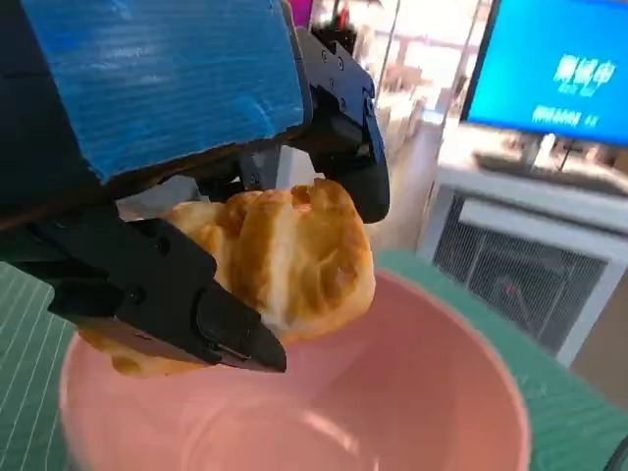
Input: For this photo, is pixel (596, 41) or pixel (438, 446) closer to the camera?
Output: Pixel (438, 446)
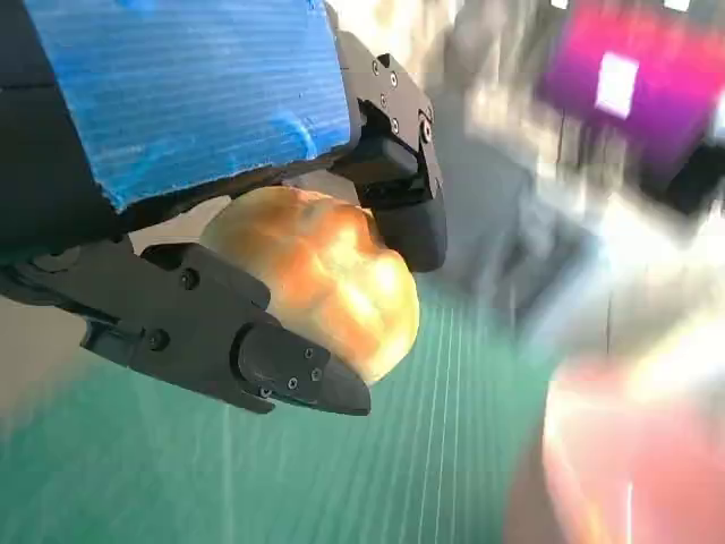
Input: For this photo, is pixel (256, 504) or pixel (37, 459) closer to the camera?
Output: Pixel (37, 459)
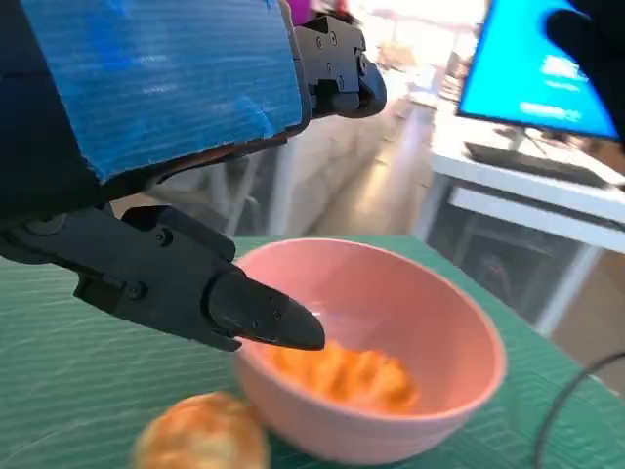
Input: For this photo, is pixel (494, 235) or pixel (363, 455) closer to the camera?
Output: Pixel (363, 455)
